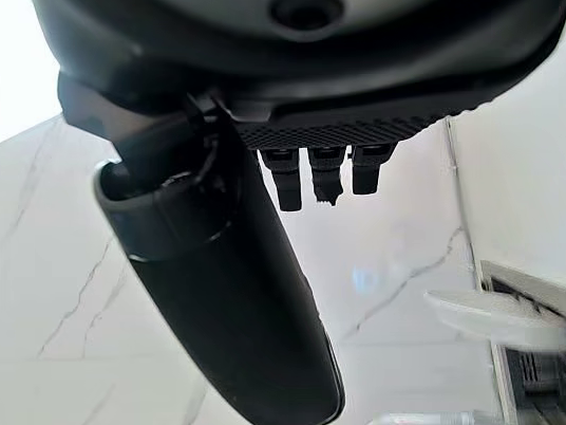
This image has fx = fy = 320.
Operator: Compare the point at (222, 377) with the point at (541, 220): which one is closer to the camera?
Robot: The point at (222, 377).
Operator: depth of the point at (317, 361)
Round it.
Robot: About 7 cm.
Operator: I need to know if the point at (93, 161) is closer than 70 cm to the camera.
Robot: No.
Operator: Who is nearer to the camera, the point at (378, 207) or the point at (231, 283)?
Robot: The point at (231, 283).
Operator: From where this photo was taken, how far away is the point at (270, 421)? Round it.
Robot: About 8 cm.
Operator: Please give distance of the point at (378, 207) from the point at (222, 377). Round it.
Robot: About 64 cm.
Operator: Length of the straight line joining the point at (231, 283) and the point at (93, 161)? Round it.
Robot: About 116 cm.
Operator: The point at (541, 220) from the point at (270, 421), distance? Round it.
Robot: About 32 cm.
